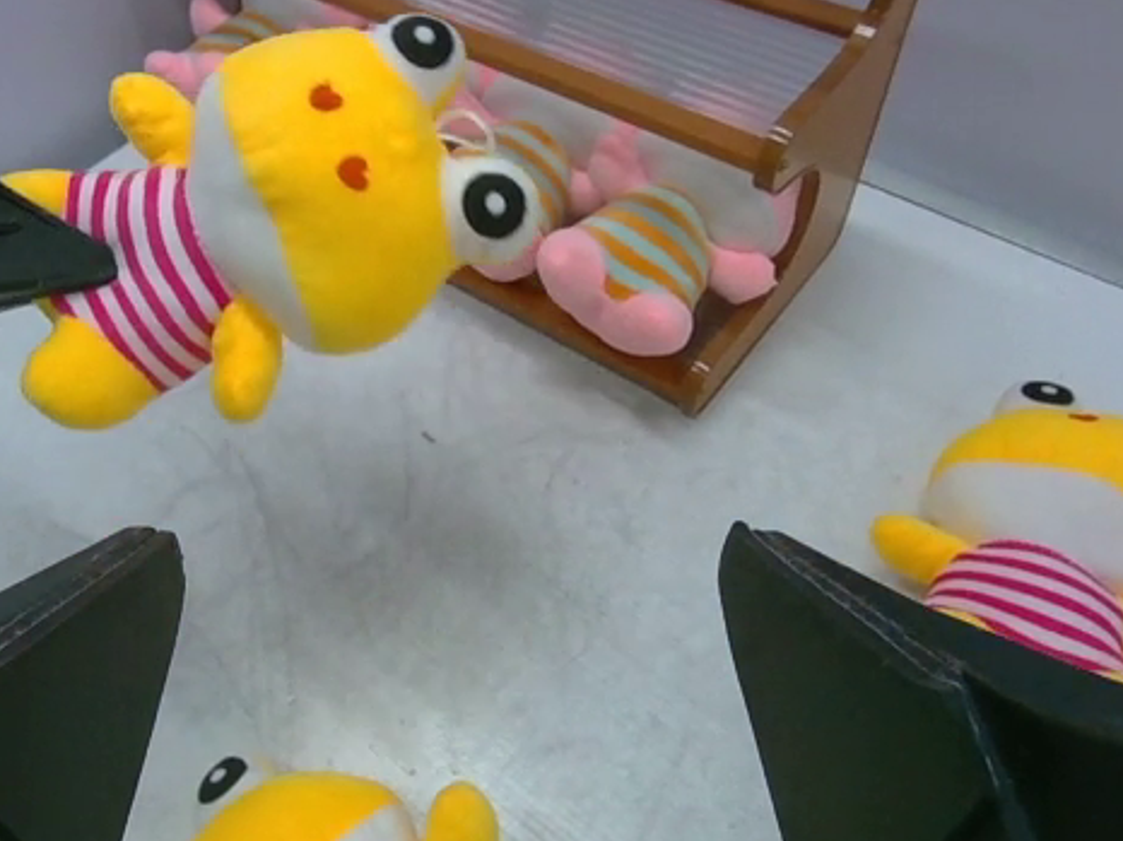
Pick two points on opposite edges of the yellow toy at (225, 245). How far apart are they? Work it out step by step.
Physical span ≈ 16.2 cm
Opposite edges: (39, 347), (434, 131)
Span in the image = √((434 − 39)² + (347 − 131)²) = 450 px
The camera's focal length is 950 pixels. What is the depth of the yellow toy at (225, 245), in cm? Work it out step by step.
Distance from the camera = focal length × physical span ÷ span in the image = 950 × 16.2 ÷ 450 = 34.2 cm
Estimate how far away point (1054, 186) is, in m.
0.61
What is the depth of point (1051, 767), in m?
0.07
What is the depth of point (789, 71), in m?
0.49
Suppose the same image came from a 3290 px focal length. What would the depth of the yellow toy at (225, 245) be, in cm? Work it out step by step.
Distance from the camera = focal length × physical span ÷ span in the image = 3290 × 16.2 ÷ 450 = 118.4 cm
